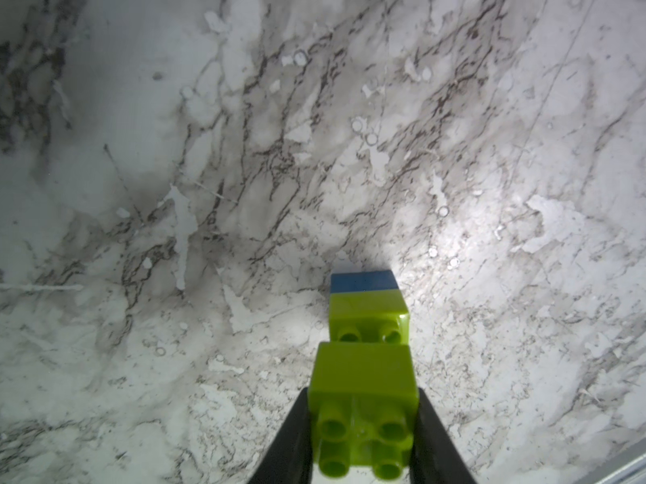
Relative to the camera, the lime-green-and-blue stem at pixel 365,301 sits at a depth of 11 cm.
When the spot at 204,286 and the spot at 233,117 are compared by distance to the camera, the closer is the spot at 233,117.
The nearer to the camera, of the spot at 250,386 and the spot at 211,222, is the spot at 211,222.
